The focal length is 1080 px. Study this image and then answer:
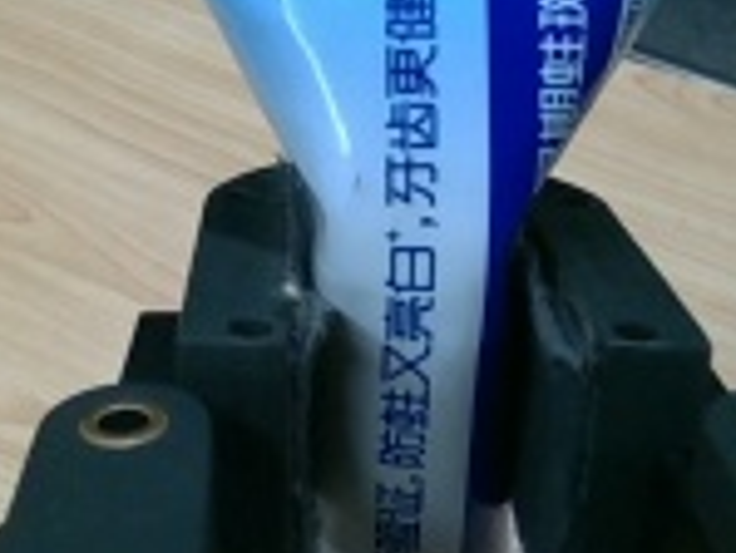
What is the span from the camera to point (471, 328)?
86 millimetres

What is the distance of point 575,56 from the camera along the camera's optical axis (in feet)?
0.263

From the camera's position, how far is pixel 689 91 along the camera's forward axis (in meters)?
0.411

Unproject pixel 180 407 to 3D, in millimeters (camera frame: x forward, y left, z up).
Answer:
(73, 13, -9)

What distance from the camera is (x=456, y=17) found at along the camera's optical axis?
0.078 m

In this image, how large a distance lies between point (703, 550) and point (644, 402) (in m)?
0.010

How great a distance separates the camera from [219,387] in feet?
0.246

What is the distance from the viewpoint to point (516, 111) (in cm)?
8.1

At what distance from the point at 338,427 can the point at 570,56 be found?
0.114 feet

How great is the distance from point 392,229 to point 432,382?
0.51 inches

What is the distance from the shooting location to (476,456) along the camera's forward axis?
89 mm

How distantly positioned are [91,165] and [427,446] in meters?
0.354

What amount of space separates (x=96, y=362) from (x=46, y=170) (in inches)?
3.92

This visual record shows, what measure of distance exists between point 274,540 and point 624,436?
26 millimetres

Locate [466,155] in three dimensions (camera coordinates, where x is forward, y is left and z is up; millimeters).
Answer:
(82, -7, 9)

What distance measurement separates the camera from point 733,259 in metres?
0.361

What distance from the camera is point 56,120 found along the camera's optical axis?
0.437 meters

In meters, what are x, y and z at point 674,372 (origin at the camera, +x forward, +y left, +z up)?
(0.075, -0.021, -0.006)
